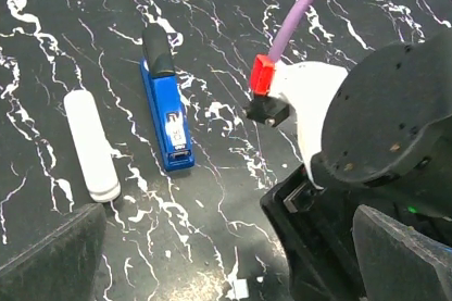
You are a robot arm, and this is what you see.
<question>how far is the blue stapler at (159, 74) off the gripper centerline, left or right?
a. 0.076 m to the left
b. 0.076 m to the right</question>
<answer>a</answer>
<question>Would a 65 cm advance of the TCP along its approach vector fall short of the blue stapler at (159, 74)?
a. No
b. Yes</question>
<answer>a</answer>
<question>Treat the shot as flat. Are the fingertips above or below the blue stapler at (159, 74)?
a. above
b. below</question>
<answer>b</answer>
